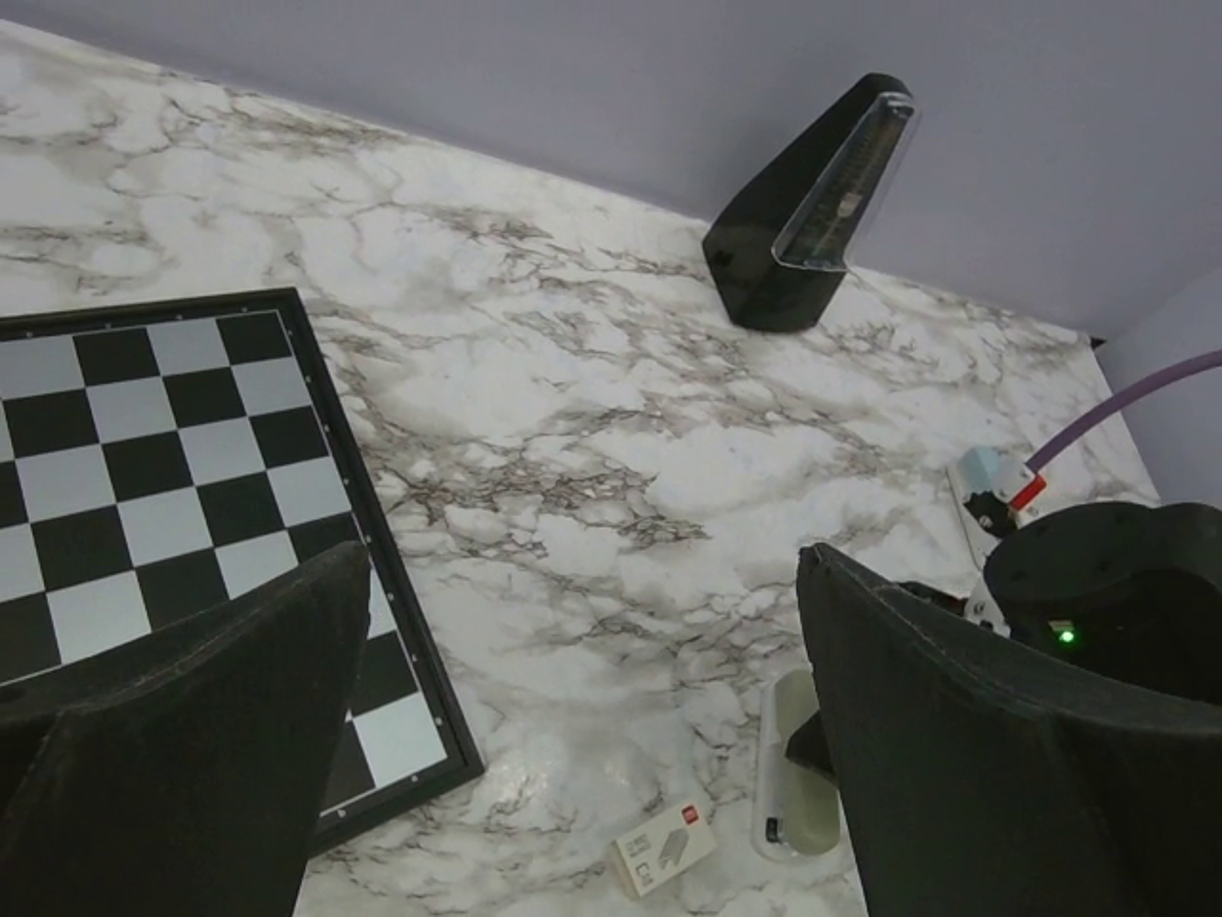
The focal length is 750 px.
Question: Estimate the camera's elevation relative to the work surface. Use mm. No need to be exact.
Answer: 422mm

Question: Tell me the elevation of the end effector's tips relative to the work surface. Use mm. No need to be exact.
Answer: 291mm

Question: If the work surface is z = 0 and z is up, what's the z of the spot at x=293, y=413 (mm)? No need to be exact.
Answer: 22mm

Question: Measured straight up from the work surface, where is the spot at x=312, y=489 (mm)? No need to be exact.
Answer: 21mm

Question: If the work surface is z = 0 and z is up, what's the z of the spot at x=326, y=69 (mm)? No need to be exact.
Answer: 29mm

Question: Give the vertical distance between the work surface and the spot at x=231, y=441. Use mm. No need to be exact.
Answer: 22mm

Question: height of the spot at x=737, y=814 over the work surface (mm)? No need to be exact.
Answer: 0mm

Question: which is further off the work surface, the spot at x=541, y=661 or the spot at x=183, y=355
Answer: the spot at x=183, y=355

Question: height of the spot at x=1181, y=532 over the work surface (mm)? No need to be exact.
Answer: 298mm

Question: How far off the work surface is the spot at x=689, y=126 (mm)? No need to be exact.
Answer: 78mm

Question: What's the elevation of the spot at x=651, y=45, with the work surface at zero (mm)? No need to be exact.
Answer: 132mm

